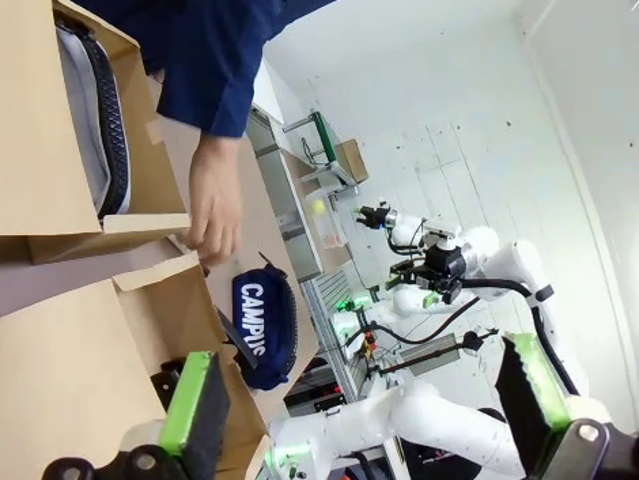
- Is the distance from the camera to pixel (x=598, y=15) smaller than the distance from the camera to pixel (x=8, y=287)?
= nope
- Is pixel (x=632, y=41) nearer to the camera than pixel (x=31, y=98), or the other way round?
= pixel (x=31, y=98)
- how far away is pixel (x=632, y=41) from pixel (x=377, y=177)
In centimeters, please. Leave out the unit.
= 190
